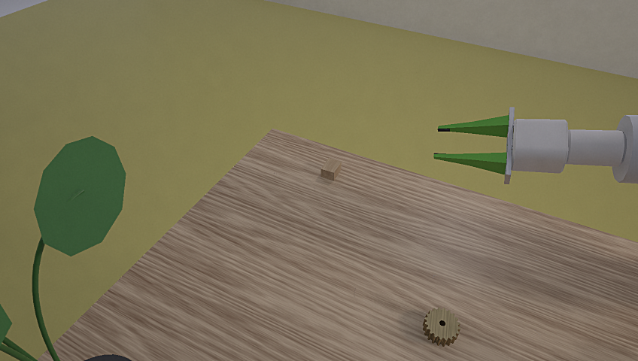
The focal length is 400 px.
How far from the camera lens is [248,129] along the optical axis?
94.76 inches

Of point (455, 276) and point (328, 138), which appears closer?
point (455, 276)

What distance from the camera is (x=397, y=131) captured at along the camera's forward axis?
2.378 metres

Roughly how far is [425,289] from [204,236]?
35.5 centimetres

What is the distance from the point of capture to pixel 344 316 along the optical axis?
1.811 ft

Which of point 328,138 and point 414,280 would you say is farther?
point 328,138

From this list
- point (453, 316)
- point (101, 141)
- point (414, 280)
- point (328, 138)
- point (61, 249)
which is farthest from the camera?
point (328, 138)

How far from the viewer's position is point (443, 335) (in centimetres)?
51.2

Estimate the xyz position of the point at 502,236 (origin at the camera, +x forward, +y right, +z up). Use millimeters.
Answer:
(651, 297, -91)

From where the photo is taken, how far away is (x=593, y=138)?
1.513 feet

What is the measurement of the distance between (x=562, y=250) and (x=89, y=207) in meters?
0.648

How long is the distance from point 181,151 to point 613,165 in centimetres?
211.7

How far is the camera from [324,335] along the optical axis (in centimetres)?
53.2

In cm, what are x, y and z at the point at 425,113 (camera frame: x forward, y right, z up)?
(251.9, 66.6, 42.1)

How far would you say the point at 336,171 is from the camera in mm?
748

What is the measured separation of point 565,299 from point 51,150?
254.6cm

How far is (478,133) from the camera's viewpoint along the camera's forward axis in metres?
0.540
